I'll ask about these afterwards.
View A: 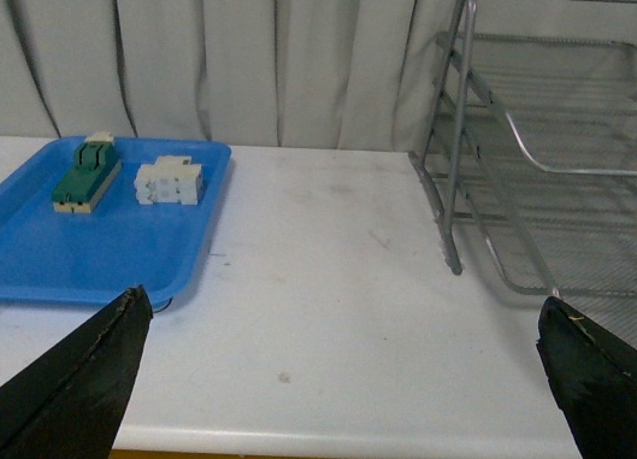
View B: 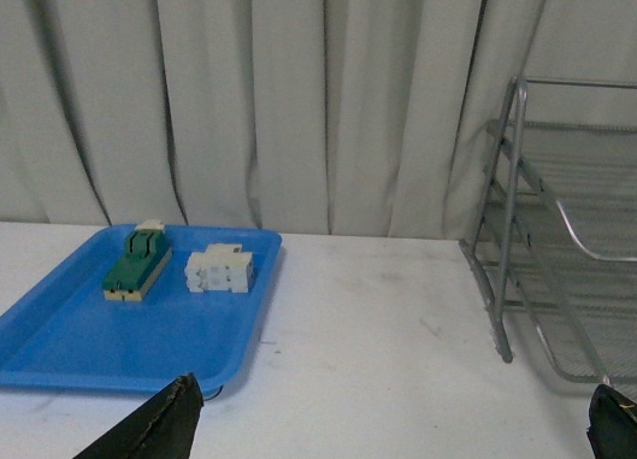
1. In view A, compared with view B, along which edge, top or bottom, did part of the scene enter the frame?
Bottom
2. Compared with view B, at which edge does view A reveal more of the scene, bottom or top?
Bottom
